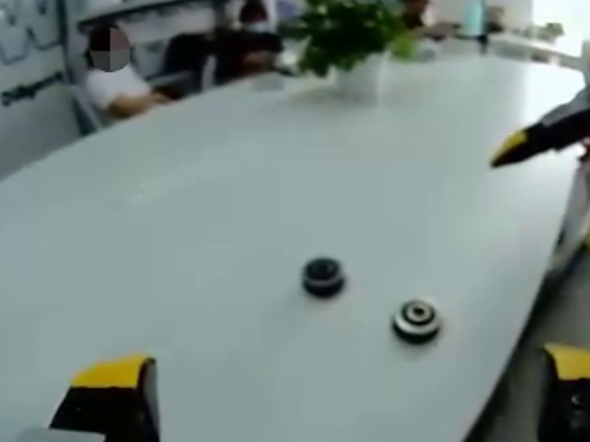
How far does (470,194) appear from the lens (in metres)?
0.453

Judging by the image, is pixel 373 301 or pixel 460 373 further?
pixel 373 301

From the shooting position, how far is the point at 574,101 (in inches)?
9.21

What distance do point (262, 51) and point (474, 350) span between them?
2212 millimetres

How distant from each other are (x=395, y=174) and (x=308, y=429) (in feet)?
1.338

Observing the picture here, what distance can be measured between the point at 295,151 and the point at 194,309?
38.7cm

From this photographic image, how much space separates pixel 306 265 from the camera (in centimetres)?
35.2

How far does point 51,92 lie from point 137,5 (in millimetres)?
884

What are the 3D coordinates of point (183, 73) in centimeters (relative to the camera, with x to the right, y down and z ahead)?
(-75.5, -94.3, 206.0)

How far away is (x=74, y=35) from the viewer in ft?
5.026

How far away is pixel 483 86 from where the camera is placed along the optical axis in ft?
3.206

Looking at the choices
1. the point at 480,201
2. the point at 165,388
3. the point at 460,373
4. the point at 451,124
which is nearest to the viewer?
the point at 460,373

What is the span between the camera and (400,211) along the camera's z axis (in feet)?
1.458

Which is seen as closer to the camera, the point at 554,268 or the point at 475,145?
the point at 554,268

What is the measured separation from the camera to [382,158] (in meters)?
0.584

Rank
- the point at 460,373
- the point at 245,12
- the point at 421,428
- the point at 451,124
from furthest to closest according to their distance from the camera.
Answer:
the point at 245,12, the point at 451,124, the point at 460,373, the point at 421,428

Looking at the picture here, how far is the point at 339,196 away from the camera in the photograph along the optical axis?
19.45 inches

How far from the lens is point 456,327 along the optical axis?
280mm

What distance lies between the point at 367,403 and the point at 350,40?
0.817 m

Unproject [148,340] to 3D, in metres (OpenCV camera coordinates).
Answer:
(-0.147, 0.119, 0.312)

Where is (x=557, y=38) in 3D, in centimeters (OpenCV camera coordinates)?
(309.7, -217.5, 287.2)

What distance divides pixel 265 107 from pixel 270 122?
143 mm

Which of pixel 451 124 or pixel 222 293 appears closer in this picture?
pixel 222 293
